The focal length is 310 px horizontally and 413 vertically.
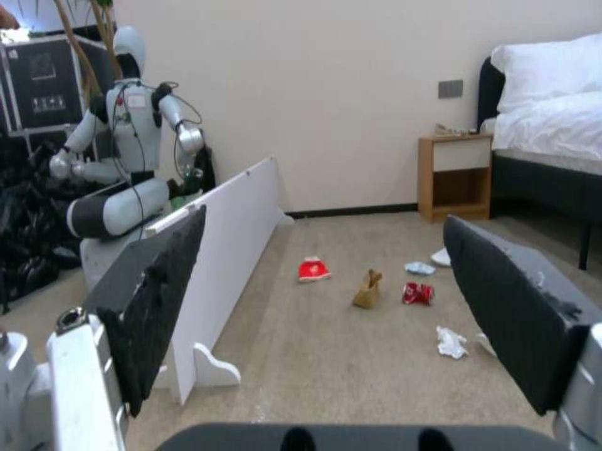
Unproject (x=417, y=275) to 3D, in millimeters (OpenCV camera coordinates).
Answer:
(566, 179, 1518)

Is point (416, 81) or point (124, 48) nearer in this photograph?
point (124, 48)

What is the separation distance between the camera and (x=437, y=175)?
90.93 inches

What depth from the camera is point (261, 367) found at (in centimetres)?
103.3

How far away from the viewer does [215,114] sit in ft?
8.15

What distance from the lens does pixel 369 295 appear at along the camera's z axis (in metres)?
1.28

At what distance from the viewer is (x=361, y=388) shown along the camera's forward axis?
912mm

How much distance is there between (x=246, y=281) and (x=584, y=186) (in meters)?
1.58

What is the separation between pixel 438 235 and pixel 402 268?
54.1 cm

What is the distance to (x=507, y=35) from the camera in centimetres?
222.0

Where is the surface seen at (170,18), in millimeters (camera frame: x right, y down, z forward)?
(-1027, -1218, 2382)

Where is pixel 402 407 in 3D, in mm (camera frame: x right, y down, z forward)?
(273, 371, 842)

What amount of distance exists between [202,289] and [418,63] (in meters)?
2.05

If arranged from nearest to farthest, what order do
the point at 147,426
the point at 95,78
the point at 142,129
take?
1. the point at 147,426
2. the point at 142,129
3. the point at 95,78

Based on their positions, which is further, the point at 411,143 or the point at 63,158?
the point at 411,143

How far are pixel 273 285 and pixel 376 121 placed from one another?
139.3 centimetres

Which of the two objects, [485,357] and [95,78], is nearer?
[485,357]

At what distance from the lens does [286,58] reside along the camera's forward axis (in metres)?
2.37

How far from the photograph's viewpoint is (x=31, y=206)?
1996mm

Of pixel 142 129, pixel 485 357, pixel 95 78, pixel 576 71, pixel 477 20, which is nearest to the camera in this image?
pixel 485 357

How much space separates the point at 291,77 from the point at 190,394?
1.93m

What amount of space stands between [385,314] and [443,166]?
1.21m

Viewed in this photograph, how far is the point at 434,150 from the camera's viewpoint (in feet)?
6.87
